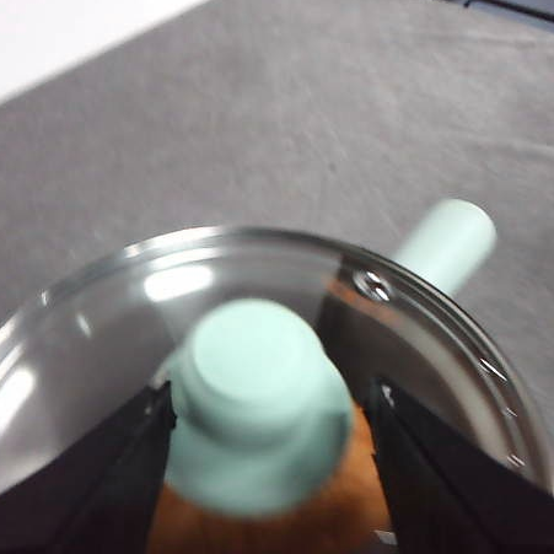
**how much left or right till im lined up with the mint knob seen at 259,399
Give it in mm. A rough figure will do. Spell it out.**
left by two millimetres

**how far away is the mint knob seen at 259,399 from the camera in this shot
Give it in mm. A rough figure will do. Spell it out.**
one hundred nine millimetres

